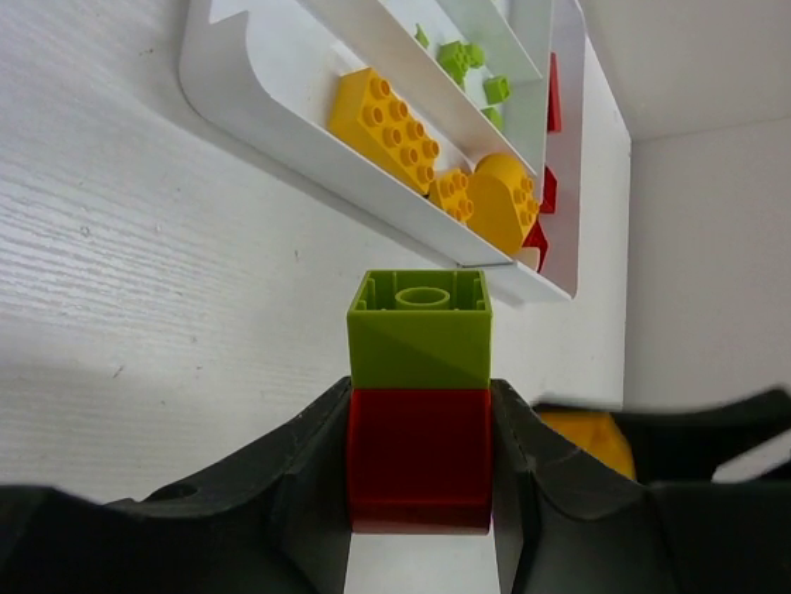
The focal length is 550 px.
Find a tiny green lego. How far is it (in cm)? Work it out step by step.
Position in the image: (418, 322)
Edge pixels: (348, 329), (489, 329)
Apparent span = 489 - 348 = 141 px
Actual span ≈ 3.1 cm
Distance = focal length · actual span / apparent span = 550 · 3.1 / 141 = 12.1 cm
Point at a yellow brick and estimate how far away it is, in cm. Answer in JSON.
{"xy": [374, 123], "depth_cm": 25.8}
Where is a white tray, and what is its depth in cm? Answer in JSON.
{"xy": [284, 38], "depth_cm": 23.9}
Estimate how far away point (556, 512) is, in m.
0.060
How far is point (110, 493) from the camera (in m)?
0.176
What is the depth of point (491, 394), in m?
0.131
